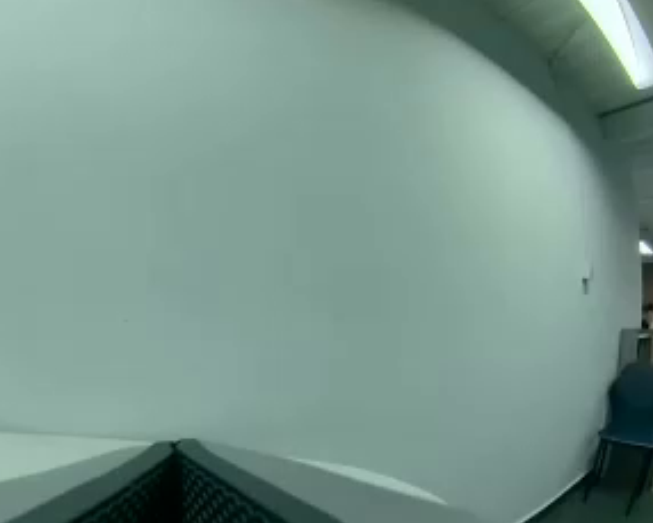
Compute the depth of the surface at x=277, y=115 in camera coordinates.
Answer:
807 millimetres
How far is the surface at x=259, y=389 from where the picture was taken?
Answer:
722 millimetres
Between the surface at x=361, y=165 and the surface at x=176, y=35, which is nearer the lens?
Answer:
the surface at x=176, y=35
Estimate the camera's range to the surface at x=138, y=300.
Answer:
588 millimetres
